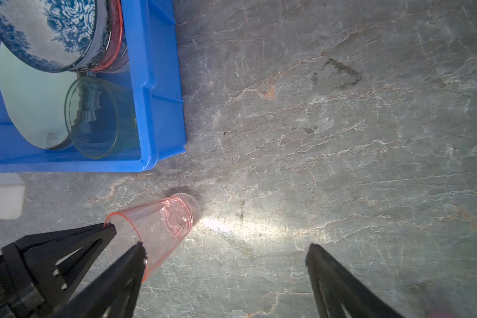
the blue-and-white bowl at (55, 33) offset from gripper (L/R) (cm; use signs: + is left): +19
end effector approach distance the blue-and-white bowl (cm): 17
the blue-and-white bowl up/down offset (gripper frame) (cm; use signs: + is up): +11
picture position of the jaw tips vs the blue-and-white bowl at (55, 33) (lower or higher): lower
